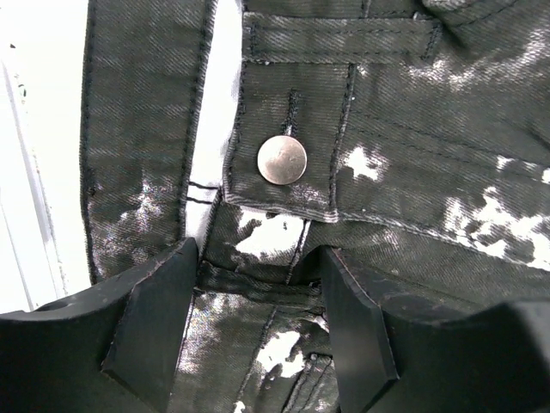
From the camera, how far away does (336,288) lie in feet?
0.362

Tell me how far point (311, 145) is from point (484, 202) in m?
0.071

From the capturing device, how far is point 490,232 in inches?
5.16

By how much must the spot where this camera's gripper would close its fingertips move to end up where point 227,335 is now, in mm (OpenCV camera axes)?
(-14, 43, 11)

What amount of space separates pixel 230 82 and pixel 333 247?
0.245 feet

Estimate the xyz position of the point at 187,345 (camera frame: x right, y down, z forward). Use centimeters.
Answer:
(-3.9, 6.6, 16.4)

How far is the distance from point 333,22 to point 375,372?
106 millimetres

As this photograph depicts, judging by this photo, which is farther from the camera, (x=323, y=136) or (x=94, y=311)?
(x=323, y=136)

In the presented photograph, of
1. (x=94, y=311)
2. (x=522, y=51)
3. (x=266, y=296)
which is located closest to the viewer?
(x=94, y=311)

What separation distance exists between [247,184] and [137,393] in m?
0.078

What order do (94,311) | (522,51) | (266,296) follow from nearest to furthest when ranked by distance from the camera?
(94,311) → (522,51) → (266,296)

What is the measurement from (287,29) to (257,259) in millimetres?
89

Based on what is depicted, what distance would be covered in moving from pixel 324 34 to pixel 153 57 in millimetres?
61

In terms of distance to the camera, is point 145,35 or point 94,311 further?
point 145,35

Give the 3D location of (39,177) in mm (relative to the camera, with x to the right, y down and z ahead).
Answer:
(-96, -13, 140)

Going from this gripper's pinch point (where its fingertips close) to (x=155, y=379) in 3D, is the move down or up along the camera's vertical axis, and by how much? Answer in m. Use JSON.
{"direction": "down", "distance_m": 0.034}

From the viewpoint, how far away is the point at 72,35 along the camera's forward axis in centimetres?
11.9

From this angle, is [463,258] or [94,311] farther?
[463,258]

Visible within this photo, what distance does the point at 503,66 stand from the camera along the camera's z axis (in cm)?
11.6

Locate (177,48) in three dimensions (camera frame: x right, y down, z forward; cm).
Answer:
(-3.2, -5.7, 11.8)

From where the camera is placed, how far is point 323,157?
128 millimetres

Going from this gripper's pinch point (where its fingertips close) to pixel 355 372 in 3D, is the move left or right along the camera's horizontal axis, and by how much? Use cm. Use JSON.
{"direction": "right", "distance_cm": 2.8}

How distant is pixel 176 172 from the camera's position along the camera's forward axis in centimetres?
13.3

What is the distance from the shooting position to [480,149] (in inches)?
4.93

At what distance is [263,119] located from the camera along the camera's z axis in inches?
4.95

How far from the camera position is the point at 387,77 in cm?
11.9

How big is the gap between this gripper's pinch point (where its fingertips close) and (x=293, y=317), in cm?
3.8
